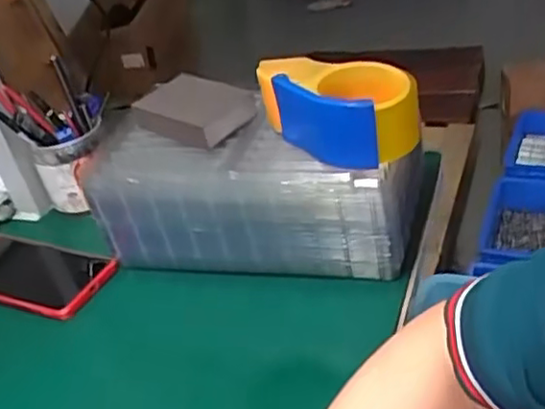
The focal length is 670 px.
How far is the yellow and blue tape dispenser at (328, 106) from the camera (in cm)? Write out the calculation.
Endpoints: (264, 108), (420, 118)
Real size ≈ 13.0 cm
Size in pixels = √((420 - 264)² + (118 - 108)²) = 156 px
Distance = focal length · real size / size in pixels = 670 · 13.0 / 156 = 55.8 cm
